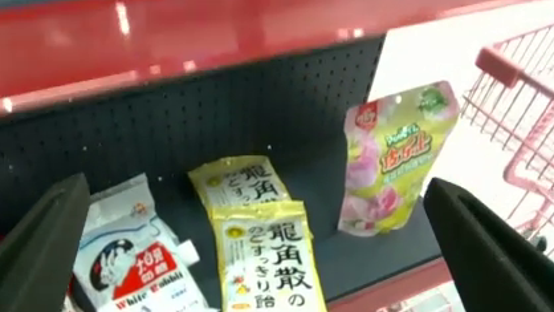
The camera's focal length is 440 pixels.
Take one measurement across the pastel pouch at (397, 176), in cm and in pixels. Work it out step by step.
Real size ~ 19.5 cm
Edges: (394, 230), (404, 90)
Size in the image = sqrt((404 - 394)**2 + (230 - 90)**2) = 140 px
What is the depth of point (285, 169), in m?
0.703
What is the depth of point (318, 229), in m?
0.627
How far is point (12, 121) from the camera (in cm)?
52.6
